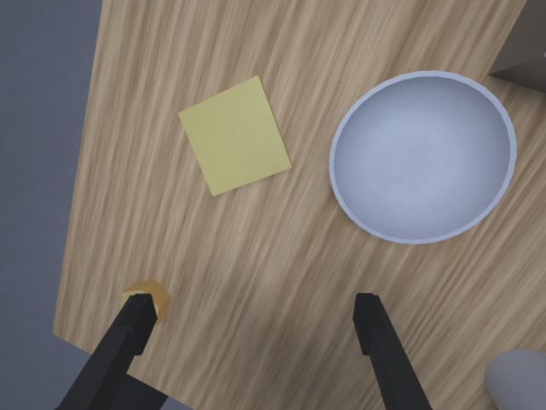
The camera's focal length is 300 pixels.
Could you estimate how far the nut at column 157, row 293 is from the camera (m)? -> It's about 0.282 m away.
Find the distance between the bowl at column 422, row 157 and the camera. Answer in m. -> Depth: 0.208 m.
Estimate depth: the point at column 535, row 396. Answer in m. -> 0.194 m from the camera.
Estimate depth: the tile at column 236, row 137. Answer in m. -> 0.232 m.
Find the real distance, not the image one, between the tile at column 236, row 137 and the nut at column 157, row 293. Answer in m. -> The distance is about 0.164 m.
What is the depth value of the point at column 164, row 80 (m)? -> 0.239 m.
